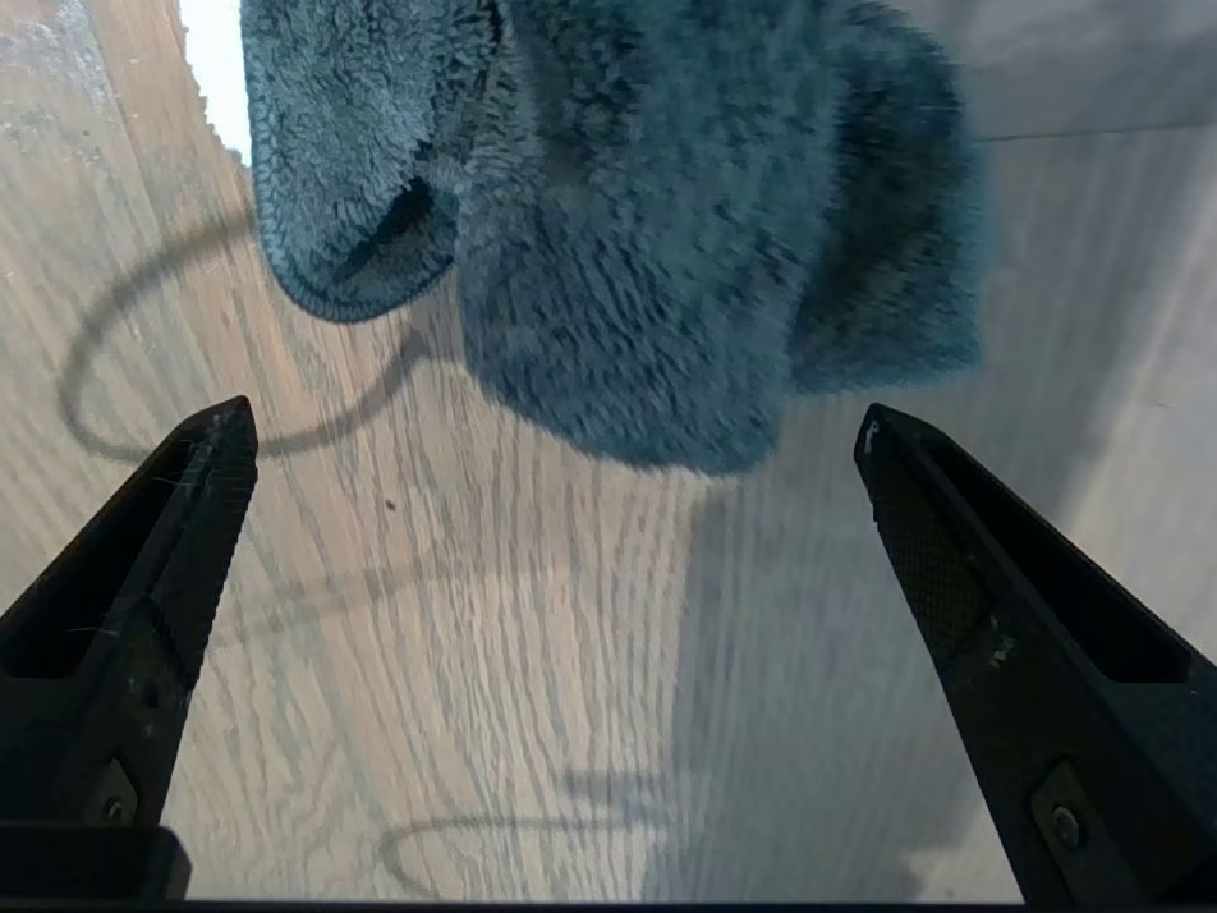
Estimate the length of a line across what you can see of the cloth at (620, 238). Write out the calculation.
Physical span ≈ 12.8 cm
Edge pixels: (258, 238), (982, 238)
Span in pixels = 982 - 258 = 724 px
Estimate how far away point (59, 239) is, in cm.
19.5
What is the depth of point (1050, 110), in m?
0.150
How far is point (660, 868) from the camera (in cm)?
33.2
